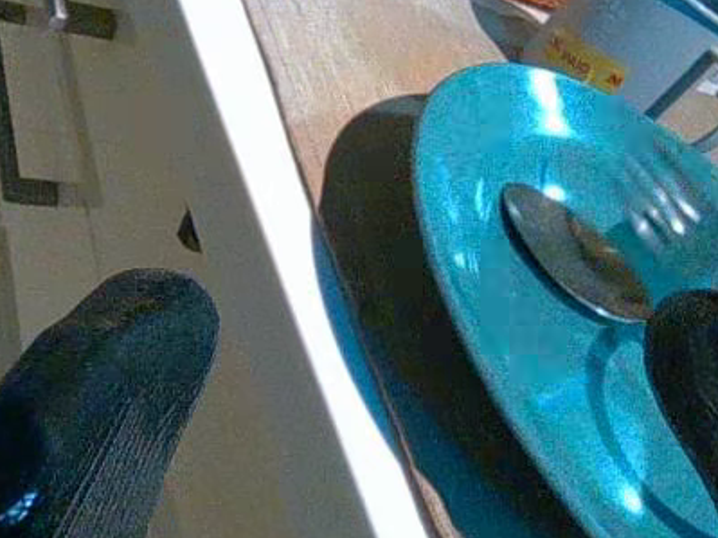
- At what distance from the camera does the surface at <542, 229> appear (centimetres)? A rough figure will do. Tell me briefly.
- That's 26 cm.
- Does the surface at <564, 432> sit beyond the 40 cm mark from the camera?
- no
- Distance of the surface at <344, 277> from the lens (centimetres)? A rough figure will do. Tell me briefly.
- The depth is 20 cm.
